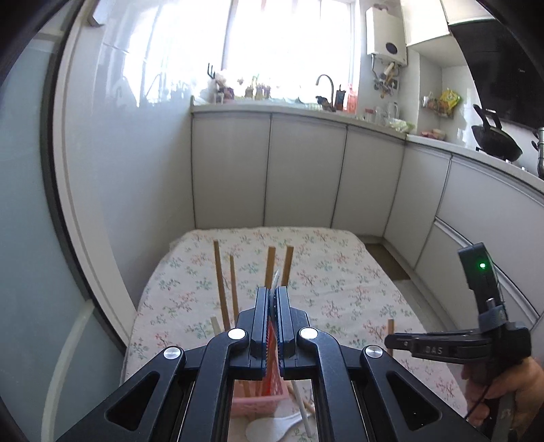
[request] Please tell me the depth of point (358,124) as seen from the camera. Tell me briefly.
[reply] Around 93.3 centimeters.
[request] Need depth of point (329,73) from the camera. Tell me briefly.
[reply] 130.2 centimeters, roughly.
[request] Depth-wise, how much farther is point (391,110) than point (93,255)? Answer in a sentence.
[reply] The gap is 101.4 centimeters.
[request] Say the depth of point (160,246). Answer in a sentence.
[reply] It's roughly 72.9 centimeters from the lens.
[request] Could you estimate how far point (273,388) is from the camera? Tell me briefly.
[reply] Roughly 21.8 centimeters.
